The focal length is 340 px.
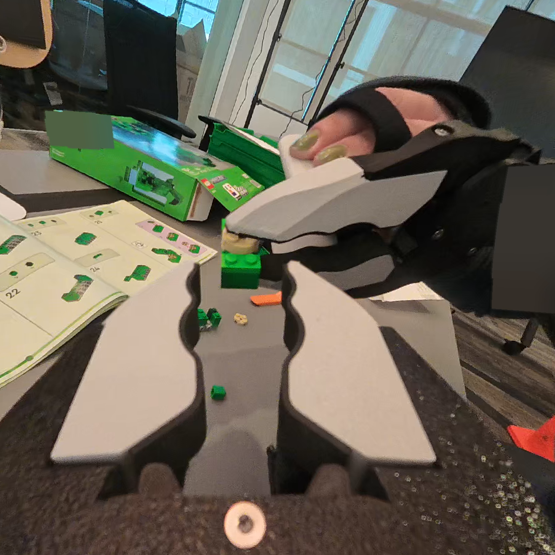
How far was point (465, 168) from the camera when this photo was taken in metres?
0.154

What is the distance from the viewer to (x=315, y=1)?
13.000 feet

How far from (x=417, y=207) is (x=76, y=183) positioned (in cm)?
52.3

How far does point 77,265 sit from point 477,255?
0.321 meters

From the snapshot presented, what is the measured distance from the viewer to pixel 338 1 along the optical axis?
3883mm

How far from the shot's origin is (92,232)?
40.2cm

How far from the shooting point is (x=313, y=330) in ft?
0.308

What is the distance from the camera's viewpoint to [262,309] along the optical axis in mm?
428

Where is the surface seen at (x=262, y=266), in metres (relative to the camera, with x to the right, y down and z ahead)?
(-0.008, -0.005, 0.157)

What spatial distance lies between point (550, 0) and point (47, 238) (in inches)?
183.77

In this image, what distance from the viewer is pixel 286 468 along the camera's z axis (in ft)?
0.782

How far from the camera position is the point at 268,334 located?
1.276 ft

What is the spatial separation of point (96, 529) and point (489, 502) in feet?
0.205

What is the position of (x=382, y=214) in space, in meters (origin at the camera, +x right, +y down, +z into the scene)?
(0.044, -0.027, 0.154)

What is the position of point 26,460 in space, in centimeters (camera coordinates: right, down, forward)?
(-4.5, 3.3, 5.6)

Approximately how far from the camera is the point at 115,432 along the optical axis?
62 mm
